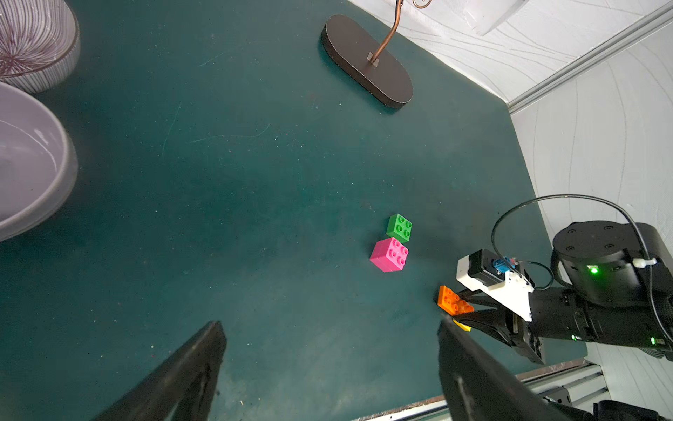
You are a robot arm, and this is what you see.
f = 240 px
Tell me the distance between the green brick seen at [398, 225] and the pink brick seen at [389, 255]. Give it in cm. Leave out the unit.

6.2

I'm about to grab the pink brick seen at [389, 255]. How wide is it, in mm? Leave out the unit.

45

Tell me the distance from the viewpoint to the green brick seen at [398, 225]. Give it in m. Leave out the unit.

0.362

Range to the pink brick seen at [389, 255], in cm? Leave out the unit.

31.6

